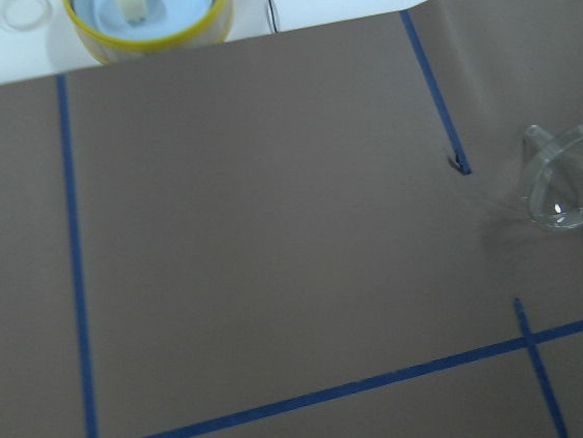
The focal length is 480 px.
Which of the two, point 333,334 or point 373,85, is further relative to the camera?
point 373,85

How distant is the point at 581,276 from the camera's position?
1.564ft

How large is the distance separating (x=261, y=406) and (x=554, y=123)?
43.5 cm

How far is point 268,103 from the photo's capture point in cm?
53.2

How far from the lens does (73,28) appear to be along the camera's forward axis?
639 millimetres

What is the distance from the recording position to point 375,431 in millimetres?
422

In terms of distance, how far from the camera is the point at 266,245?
0.477 m

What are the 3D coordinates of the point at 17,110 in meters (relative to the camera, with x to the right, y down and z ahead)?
(-0.296, -0.117, 0.520)

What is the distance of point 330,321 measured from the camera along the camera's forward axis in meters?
0.453

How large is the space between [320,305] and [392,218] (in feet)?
0.384

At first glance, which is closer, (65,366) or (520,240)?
(65,366)

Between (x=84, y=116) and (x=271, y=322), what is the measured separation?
300 millimetres

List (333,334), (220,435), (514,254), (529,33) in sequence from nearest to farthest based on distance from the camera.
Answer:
(220,435), (333,334), (514,254), (529,33)

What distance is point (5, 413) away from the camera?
415 millimetres

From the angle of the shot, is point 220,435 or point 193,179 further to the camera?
point 193,179

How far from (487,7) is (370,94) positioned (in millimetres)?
194

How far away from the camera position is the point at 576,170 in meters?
0.516

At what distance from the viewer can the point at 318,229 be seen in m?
0.484

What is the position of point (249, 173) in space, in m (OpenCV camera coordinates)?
(-0.044, -0.048, 0.503)

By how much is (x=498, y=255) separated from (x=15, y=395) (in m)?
0.472

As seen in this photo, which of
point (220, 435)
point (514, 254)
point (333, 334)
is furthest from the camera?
point (514, 254)

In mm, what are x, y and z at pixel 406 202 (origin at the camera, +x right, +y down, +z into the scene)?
(118, -16, 497)

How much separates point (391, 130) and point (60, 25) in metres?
0.447
